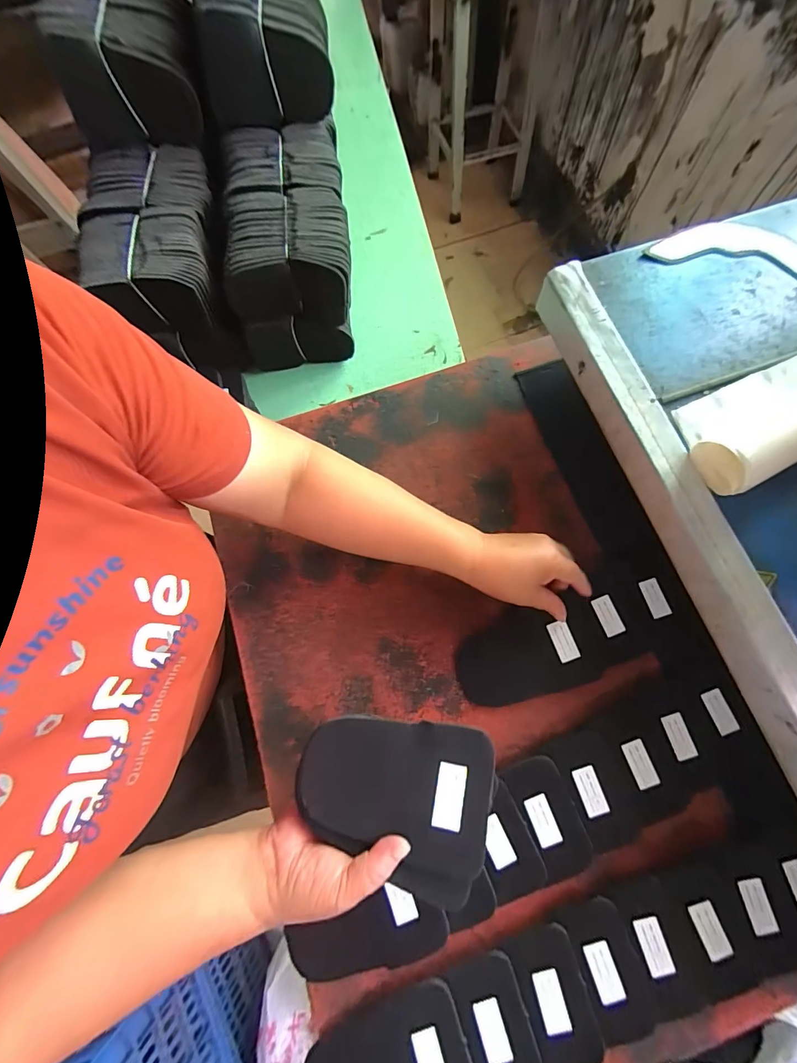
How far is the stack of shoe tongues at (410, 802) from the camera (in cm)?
30.7
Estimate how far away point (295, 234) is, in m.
0.491
